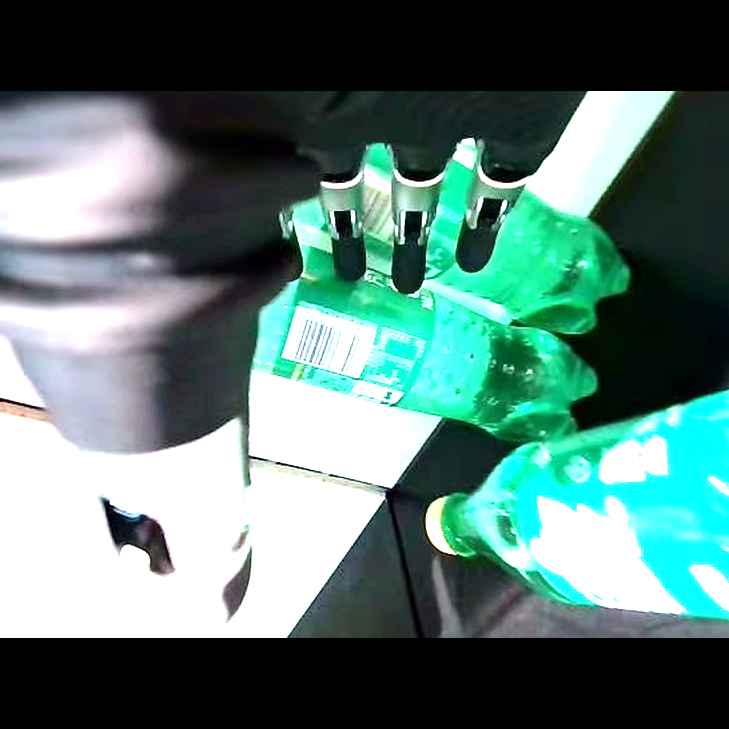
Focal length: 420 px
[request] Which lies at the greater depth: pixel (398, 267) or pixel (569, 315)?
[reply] Pixel (569, 315) is farther.
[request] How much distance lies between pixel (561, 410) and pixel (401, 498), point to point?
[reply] Looks like 0.186m.
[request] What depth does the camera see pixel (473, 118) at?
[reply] It's 0.067m away.
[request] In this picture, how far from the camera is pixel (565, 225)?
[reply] 0.248m, roughly.
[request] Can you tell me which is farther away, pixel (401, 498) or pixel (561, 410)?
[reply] Pixel (401, 498).
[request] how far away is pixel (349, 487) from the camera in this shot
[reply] 0.398m from the camera.
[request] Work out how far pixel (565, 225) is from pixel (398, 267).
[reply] 0.128m
